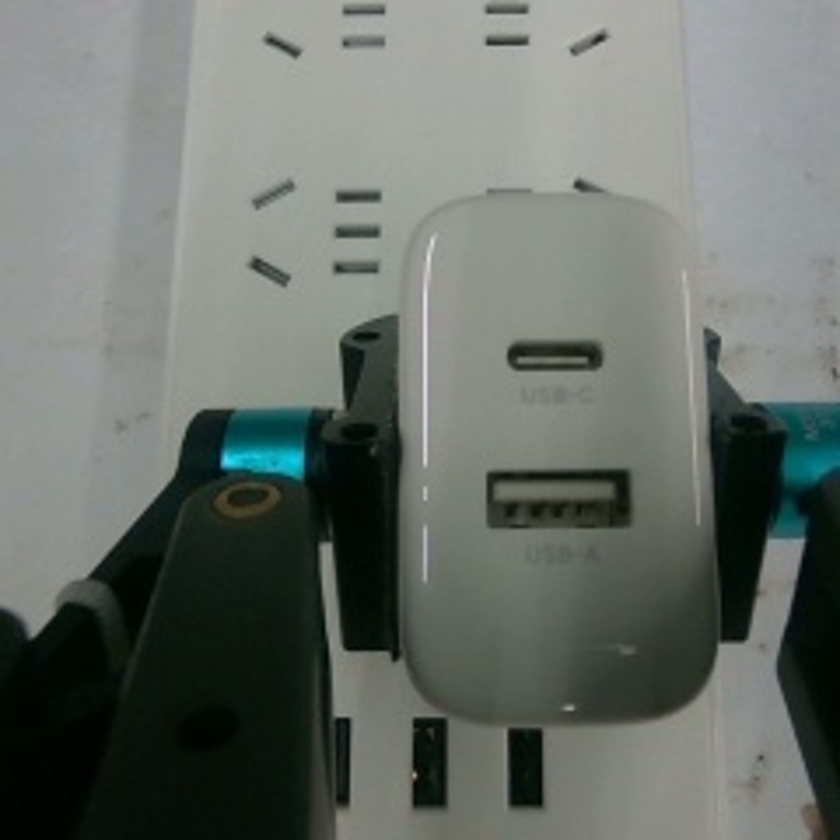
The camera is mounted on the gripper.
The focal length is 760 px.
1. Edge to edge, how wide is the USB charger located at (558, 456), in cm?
3.4 cm
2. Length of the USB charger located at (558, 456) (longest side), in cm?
5.9 cm
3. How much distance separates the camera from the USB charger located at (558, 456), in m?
0.082 m
